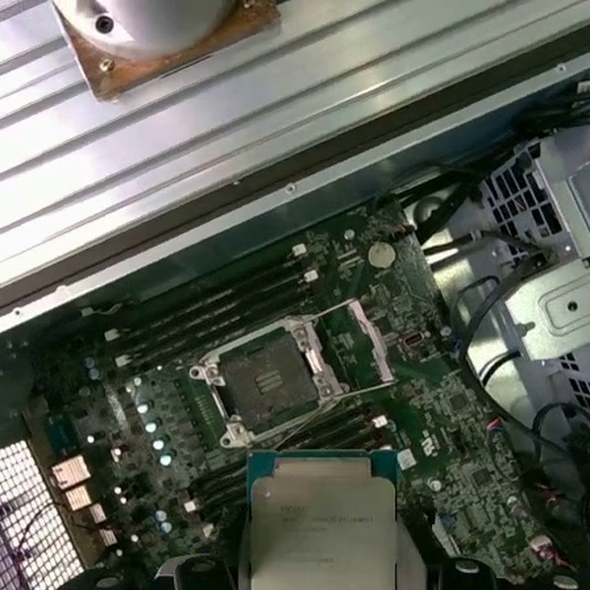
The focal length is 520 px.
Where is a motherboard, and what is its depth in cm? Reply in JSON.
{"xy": [311, 345], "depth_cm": 38.0}
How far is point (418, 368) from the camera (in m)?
0.388
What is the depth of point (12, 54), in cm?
41.3
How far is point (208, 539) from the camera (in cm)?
38.3
